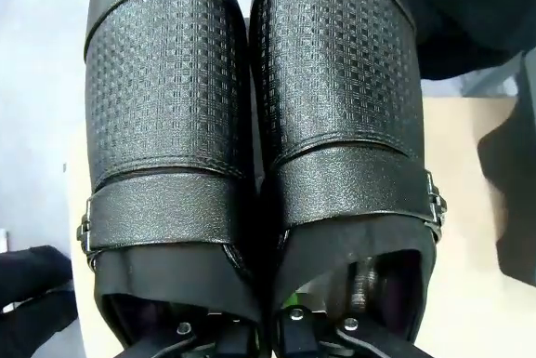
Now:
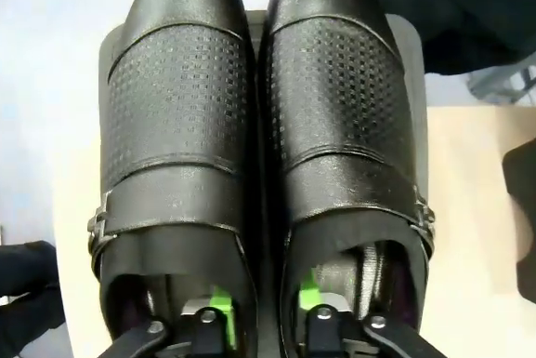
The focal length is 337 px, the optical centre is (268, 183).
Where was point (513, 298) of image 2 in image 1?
[495, 277]
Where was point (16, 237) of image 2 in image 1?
[21, 242]
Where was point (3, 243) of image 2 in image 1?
[9, 249]
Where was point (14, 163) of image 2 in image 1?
[20, 170]
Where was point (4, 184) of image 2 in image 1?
[10, 191]
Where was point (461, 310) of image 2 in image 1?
[442, 284]
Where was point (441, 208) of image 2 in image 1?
hidden
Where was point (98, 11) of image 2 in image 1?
hidden
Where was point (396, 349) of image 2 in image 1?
on the gripper
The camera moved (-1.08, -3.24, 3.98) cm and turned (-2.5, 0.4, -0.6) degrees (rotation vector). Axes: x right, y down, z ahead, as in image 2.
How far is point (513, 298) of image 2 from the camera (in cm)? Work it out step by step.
Match in image 1: (495, 277)
Lens distortion: too large to triangulate
Depth ≈ 29.5 cm
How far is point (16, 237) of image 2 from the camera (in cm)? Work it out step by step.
Match in image 1: (21, 242)
Lens distortion: too large to triangulate
Depth ≈ 107.0 cm
